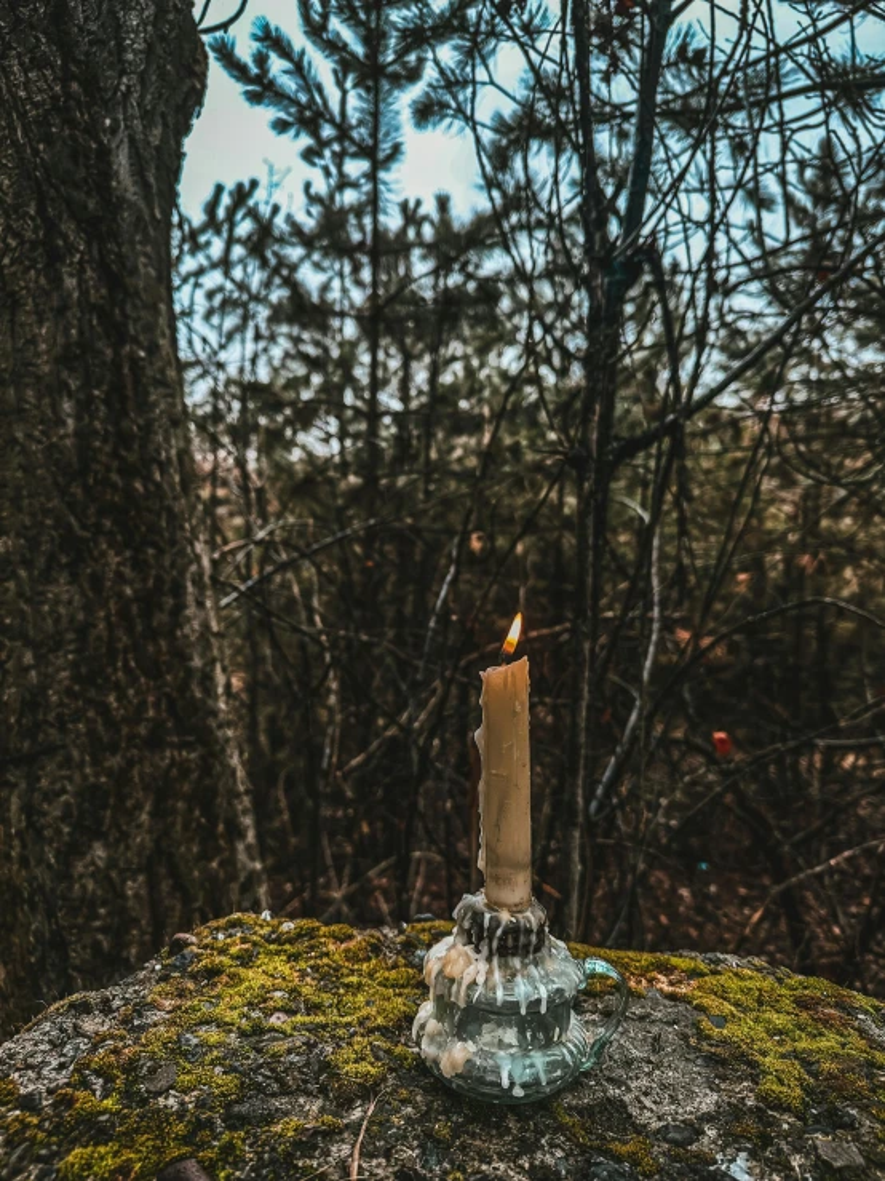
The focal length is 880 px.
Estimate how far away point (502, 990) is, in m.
0.366
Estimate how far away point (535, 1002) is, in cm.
36.6
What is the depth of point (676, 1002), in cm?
46.0
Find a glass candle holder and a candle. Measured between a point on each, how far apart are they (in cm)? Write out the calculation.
Glass candle holder: pixel (508, 1006), depth ≈ 36.4 cm
Candle: pixel (505, 782), depth ≈ 37.0 cm
Gap in the image plane ≈ 9.2 cm
Depth gap = 37.0 − 36.4 = 0.6 cm
Distance = √(gap in the image plane² + depth gap²) = √(9.2² + 0.6²) = 9.2 cm
